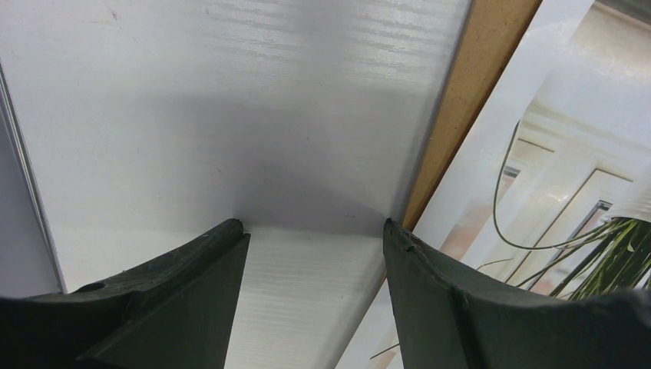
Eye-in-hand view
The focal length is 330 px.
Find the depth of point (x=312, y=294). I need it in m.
0.166 metres
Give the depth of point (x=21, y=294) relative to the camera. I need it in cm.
17.2 centimetres
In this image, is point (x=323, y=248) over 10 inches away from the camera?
no
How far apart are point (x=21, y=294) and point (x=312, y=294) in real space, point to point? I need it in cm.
15.3 centimetres
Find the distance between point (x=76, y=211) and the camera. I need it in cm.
14.8 centimetres
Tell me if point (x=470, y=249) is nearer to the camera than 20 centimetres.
yes
